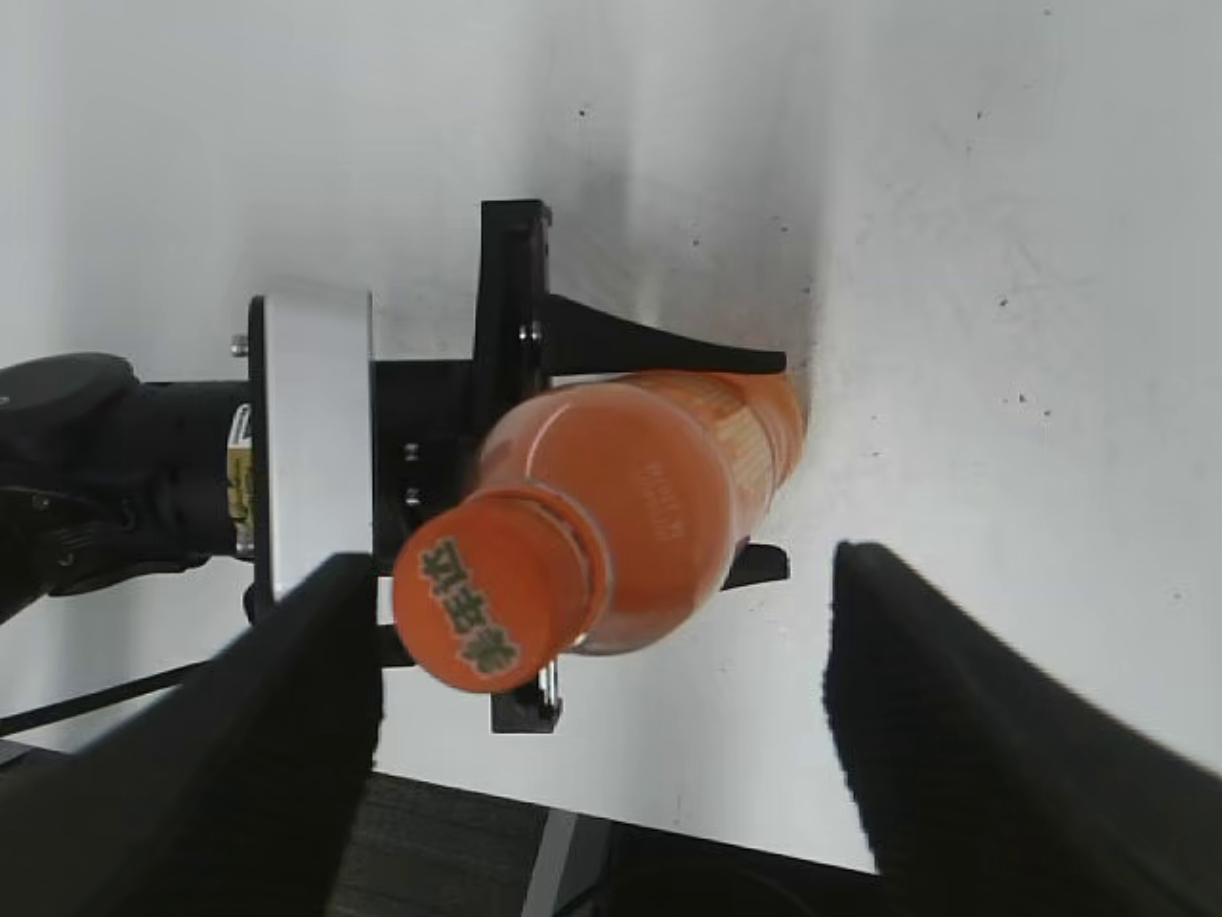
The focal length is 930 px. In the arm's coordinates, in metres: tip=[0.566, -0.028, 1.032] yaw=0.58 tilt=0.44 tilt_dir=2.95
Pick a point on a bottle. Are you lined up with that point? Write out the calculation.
Bottle: pixel (613, 507)
Spot straight below the gripper: (711, 509)
Gap right in the picture ≈ -0.013 m
Gap up in the picture ≈ 0.004 m
Picture right, in the arm's axes = (cos(yaw), sin(yaw)) = (cos(0.58), sin(0.58)) = (0.836, 0.548)
Picture up, in the arm's axes = (-sin(yaw), cos(yaw)) = (-0.548, 0.836)
Move = gap right · picture right + gap up · picture up = -0.013 · (0.836, 0.548) + 0.004 · (-0.548, 0.836) = (-0.013, -0.004) m
Goal = tip + move = (0.566, -0.028) + (-0.013, -0.004) = (0.553, -0.032) m
Length of the move = √((-0.013)² + (-0.004)²) = 0.014 m
Lined up (within 0.02 m)? 0.014 < 0.02, so yes
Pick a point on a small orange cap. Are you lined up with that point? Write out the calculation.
Small orange cap: pixel (493, 577)
Spot straight below the gripper: (711, 509)
Gap right in the picture ≈ -0.022 m
Gap up in the picture ≈ 0.000 m
Picture right, in the arm's axes = (cos(yaw), sin(yaw)) = (cos(0.58), sin(0.58)) = (0.836, 0.548)
Picture up, in the arm's axes = (-sin(yaw), cos(yaw)) = (-0.548, 0.836)
Move = gap right · picture right + gap up · picture up = -0.022 · (0.836, 0.548) + 0.000 · (-0.548, 0.836) = (-0.018, -0.012) m
Goal = tip + move = (0.566, -0.028) + (-0.018, -0.012) = (0.548, -0.040) m
Length of the move = √((-0.018)² + (-0.012)²) = 0.022 m
Lined up (within 0.02 m)? 0.022 ≥ 0.02, so no
